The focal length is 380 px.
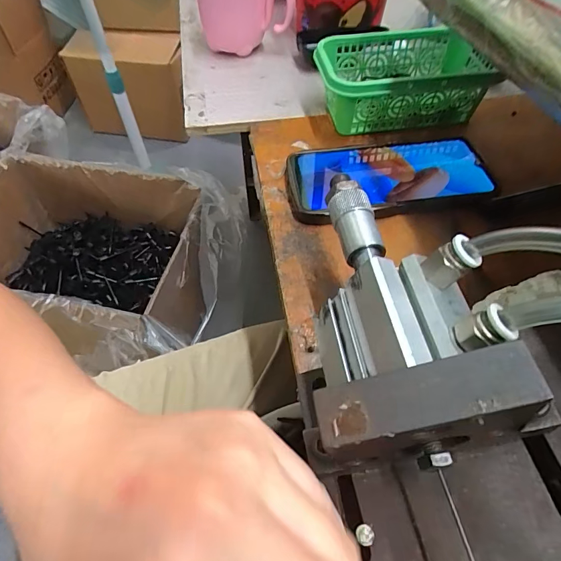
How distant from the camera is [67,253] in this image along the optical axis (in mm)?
791

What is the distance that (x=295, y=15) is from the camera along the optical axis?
0.495 meters

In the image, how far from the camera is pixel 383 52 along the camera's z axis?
0.383 m

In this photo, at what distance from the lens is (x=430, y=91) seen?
0.335 meters

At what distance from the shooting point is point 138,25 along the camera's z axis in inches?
55.04

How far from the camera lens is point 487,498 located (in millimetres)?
160

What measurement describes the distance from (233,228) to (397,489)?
0.529m

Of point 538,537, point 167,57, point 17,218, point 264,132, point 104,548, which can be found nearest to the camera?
point 104,548

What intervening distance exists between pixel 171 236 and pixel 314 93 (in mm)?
524

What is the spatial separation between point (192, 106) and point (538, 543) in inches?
16.93

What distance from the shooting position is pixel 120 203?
0.818 meters

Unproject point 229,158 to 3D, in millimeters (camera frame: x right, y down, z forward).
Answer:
(-206, -491, 1542)

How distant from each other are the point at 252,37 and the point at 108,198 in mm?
481

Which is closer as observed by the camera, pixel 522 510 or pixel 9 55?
pixel 522 510

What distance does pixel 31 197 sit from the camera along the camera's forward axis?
2.731ft

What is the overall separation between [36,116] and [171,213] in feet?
1.342

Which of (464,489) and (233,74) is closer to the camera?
(464,489)

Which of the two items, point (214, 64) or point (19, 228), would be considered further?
point (19, 228)

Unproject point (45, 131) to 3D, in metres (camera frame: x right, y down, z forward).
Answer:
(-0.543, -0.345, 0.889)

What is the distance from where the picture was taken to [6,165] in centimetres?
76.5

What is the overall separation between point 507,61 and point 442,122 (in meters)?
0.172

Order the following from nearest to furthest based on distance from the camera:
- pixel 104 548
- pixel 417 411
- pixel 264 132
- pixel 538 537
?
1. pixel 104 548
2. pixel 417 411
3. pixel 538 537
4. pixel 264 132

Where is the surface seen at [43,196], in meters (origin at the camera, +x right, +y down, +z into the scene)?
(-0.519, -0.184, 0.839)
